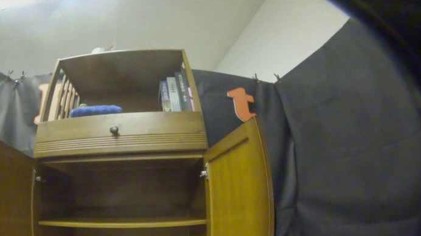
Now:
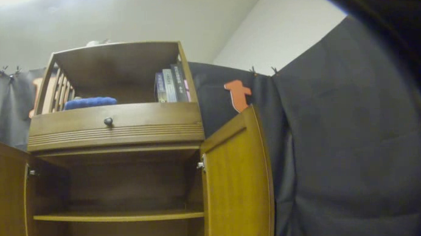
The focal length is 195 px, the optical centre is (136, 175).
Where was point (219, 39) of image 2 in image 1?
[222, 46]
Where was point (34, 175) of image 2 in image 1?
[40, 181]
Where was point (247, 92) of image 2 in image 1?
[250, 100]
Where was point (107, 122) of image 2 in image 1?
[112, 131]
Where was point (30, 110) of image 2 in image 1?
[35, 115]
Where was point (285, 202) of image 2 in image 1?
[286, 209]
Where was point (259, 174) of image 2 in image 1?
[260, 183]
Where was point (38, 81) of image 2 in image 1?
[43, 87]
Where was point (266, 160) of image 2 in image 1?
[266, 170]
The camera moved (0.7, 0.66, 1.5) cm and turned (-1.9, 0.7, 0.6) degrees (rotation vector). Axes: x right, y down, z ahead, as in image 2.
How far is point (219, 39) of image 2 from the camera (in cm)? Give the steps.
In image 1: (222, 46)
Lens distortion: too large to triangulate
Depth ≈ 178.9 cm
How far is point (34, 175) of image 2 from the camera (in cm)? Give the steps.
In image 1: (40, 181)
Lens distortion: too large to triangulate
Depth ≈ 57.7 cm
